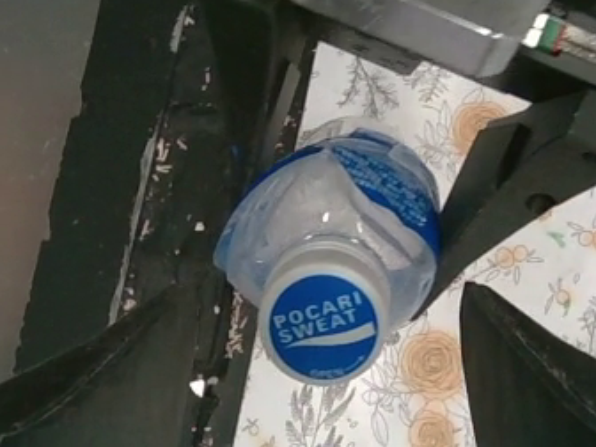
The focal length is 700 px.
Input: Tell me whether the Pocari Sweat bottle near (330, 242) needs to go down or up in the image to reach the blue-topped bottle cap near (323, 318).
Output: down
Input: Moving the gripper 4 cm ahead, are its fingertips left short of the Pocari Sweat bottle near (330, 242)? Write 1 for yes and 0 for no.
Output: 0
